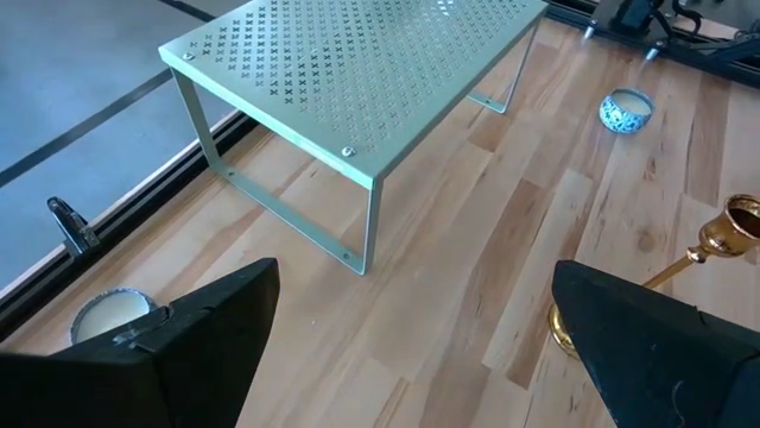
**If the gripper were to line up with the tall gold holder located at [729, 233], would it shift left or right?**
right

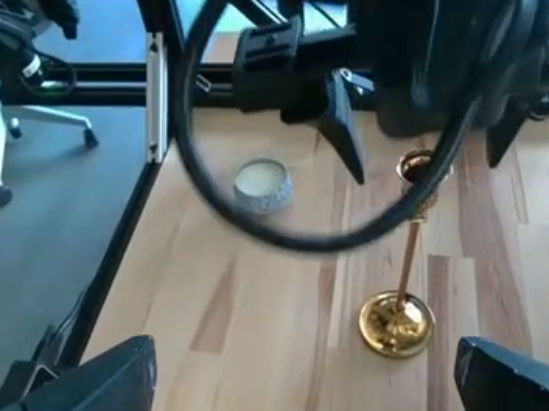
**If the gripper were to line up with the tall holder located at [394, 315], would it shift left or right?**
right

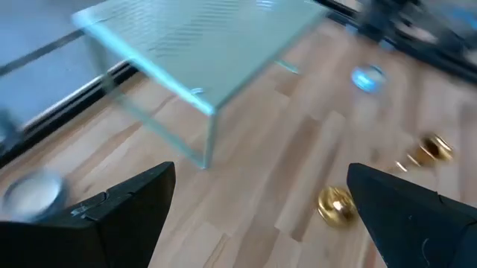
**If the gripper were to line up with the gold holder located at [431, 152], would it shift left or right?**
right

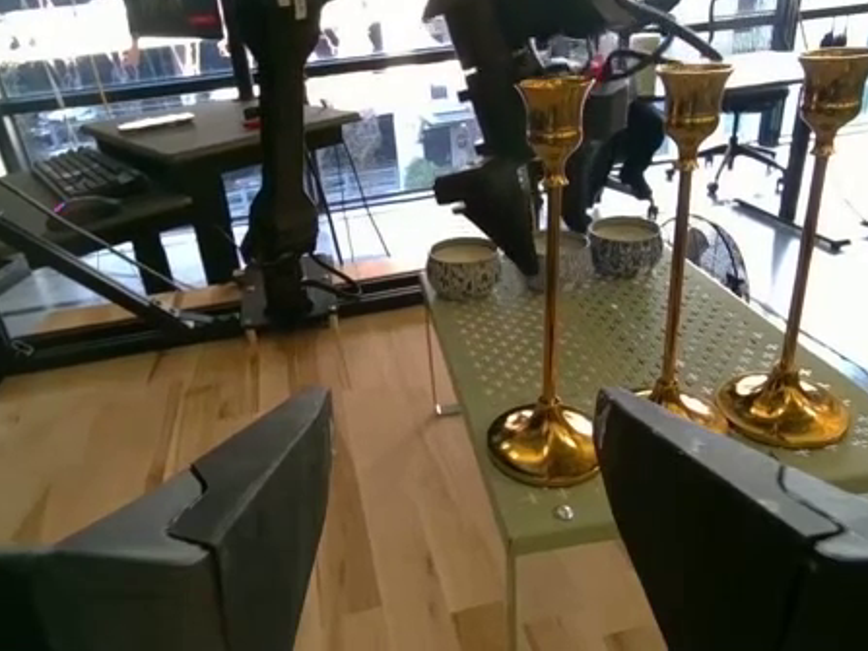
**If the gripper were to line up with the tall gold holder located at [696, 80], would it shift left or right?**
right

